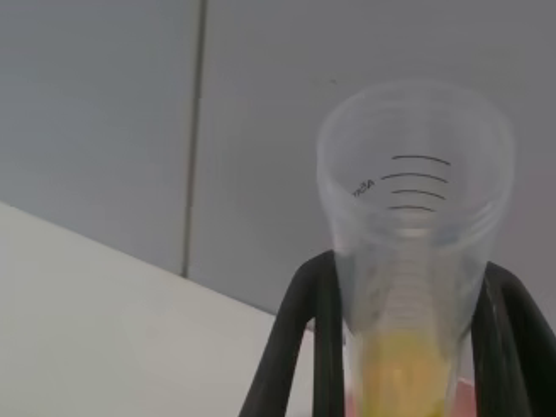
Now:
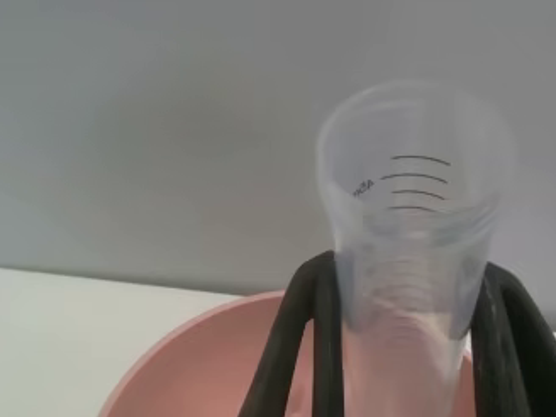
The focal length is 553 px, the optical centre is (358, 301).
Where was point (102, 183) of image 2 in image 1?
hidden
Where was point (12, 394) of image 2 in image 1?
[232, 388]
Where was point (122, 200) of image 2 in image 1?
hidden
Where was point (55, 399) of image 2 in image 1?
hidden
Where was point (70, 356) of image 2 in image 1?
hidden
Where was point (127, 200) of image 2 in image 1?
hidden
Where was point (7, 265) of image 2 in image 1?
[239, 301]
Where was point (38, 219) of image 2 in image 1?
[277, 280]
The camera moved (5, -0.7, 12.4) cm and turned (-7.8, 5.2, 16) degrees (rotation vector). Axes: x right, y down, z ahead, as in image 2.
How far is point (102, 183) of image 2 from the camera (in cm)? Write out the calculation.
In image 1: hidden, so can't triangulate
Depth ≈ 24.5 cm
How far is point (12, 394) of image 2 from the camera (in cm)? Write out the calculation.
In image 1: (232, 388)
Lens distortion: small
With the camera's turn undone = (232, 388) rotated by (7.8, -5.2, -16) degrees = (200, 352)
Parallax in x = 200 - 12 = 188 px
Pixels from centre = 200 - 358 = -158 px
Depth = (focal length * move right - pixels from centre * move ahead) / parallax = (553 * 5 - (-158) * 12.4) / 188 = (2765 - (-1959.2)) / 188 = 4724.2 / 188 = 25.1 cm
